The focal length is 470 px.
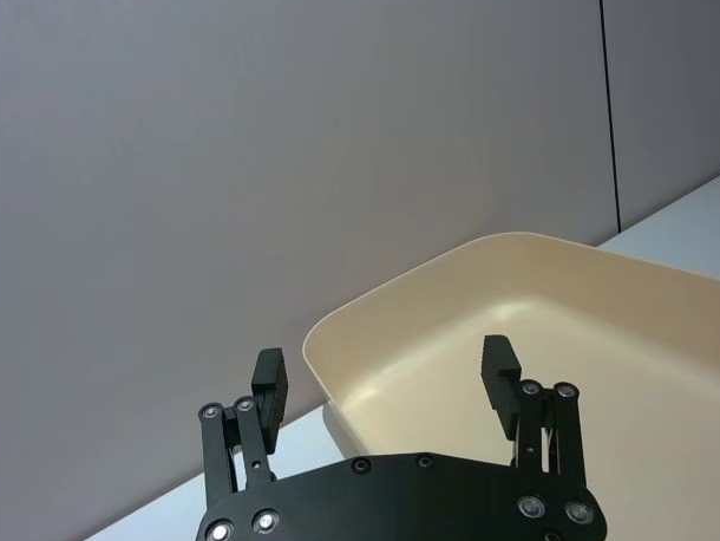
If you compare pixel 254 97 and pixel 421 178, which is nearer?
pixel 254 97

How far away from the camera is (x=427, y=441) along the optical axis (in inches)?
13.22

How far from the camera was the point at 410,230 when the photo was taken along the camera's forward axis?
16.73 inches

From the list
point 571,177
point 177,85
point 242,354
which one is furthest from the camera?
point 571,177

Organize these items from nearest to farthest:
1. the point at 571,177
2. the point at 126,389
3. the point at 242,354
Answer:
the point at 126,389 < the point at 242,354 < the point at 571,177

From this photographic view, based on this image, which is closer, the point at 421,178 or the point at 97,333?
the point at 97,333

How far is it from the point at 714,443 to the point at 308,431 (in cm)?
28.3

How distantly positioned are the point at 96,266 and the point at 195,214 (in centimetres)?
7.3

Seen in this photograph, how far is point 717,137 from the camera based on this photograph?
0.632m

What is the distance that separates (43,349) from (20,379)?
25 millimetres

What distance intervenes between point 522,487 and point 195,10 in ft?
1.053

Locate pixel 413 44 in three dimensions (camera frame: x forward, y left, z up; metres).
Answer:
(0.375, -0.044, 0.183)

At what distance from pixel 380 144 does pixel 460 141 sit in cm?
8.5

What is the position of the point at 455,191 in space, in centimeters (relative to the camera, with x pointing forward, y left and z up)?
(43.8, -8.9, 7.4)

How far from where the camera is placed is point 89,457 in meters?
0.341

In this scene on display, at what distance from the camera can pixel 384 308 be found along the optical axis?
0.414 meters

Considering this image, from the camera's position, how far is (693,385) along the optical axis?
319mm

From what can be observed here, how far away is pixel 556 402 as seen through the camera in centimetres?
14.7

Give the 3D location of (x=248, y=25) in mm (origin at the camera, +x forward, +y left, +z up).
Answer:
(313, 76, 166)

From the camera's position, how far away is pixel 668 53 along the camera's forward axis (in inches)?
21.02

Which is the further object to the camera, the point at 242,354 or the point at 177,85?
the point at 242,354

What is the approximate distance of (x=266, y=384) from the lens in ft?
0.533

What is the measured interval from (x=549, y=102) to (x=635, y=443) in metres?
0.328
